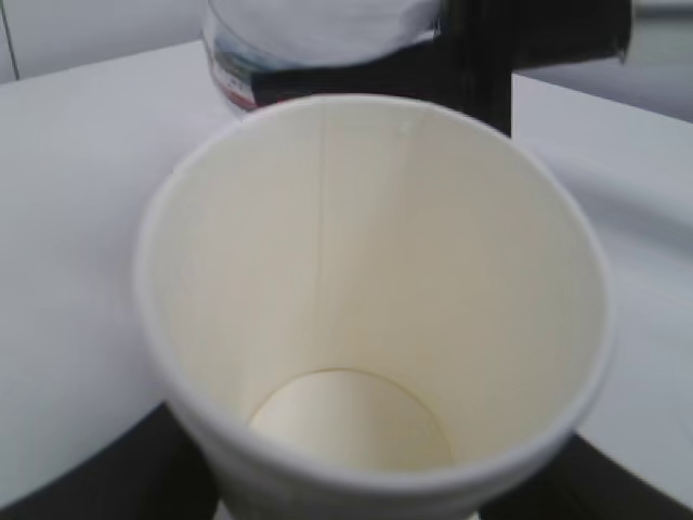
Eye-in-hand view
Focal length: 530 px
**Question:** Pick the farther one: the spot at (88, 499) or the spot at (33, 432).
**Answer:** the spot at (33, 432)

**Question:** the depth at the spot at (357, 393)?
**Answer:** approx. 15 cm

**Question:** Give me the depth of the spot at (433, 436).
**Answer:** approx. 14 cm

